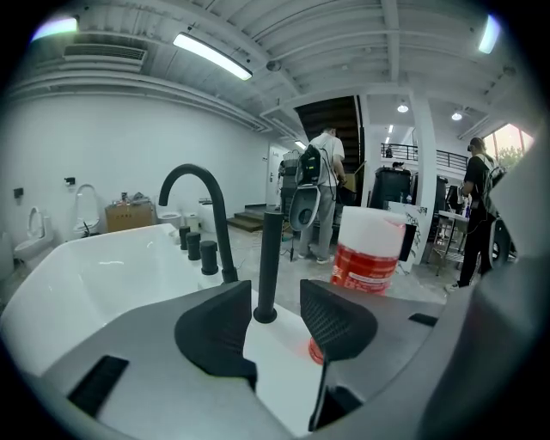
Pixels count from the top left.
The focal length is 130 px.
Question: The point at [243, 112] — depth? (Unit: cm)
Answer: About 289 centimeters.

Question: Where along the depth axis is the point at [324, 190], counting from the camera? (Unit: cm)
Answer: About 147 centimeters.

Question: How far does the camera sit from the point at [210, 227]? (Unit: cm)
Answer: About 261 centimeters.

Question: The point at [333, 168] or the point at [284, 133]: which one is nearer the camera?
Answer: The point at [333, 168].

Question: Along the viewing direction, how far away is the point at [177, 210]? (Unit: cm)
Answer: About 245 centimeters.

